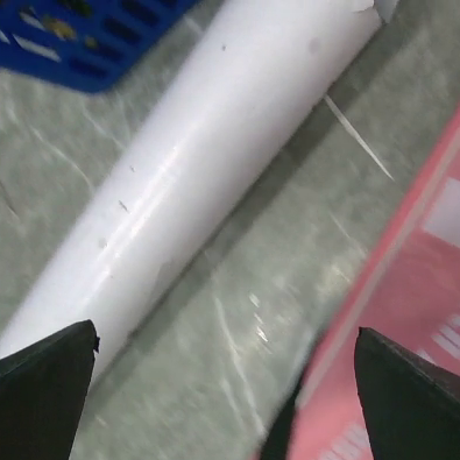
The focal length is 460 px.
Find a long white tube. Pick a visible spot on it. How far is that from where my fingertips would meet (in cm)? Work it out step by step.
Where the fingertips would meet: pixel (223, 336), depth: about 14.9 cm
Long white tube: pixel (268, 58), depth: about 19.7 cm
Forward = object depth - fingertip depth = 19.7 - 14.9 = 4.8 cm
Right of the fingertips: about 1.7 cm
Down from the fingertips: about -11.5 cm
Total distance = sqrt(forward^2 + right^2 + down^2) = sqrt(4.8^2 + 1.7^2 + (-11.5)^2) = 12.6 cm
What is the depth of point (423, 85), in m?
0.231
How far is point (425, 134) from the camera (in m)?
0.231
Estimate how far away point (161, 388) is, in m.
0.297
